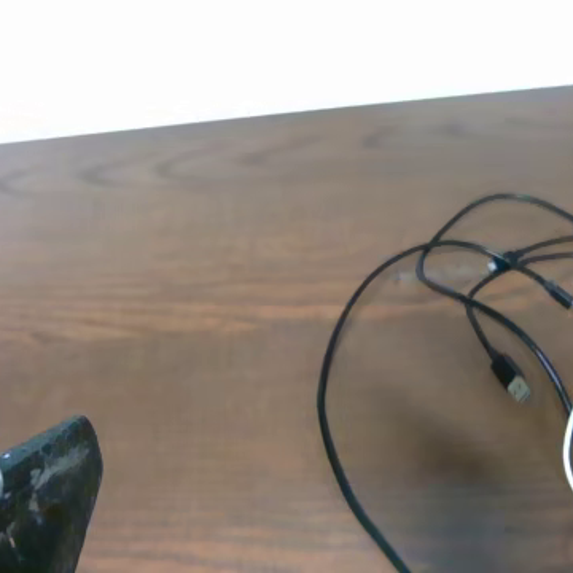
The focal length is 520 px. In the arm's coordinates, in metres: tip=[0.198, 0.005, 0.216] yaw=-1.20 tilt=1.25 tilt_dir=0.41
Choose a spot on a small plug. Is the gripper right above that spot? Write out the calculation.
Small plug: pixel (505, 368)
Spot straight below the gripper: below the image
Error right in the image: about 0.081 m
Error up in the image: about 0.173 m
Image right, in the arm's axes = (cos(yaw), sin(yaw)) = (cos(-1.20), sin(-1.20)) = (0.362, -0.932)
Image up, in the arm's axes = (-sin(yaw), cos(yaw)) = (0.932, 0.362)
Move = error right * image right + error up * image up = 0.081 * (0.362, -0.932) + 0.173 * (0.932, 0.362) = (0.191, -0.013) m
Goal = tip + move = (0.198, 0.005) + (0.191, -0.013) = (0.389, -0.008) m
Length of the move = sqrt(0.191^2 + (-0.013)^2) = 0.191 m
Lined up (within 0.02 m)? 0.191 >= 0.02, so no
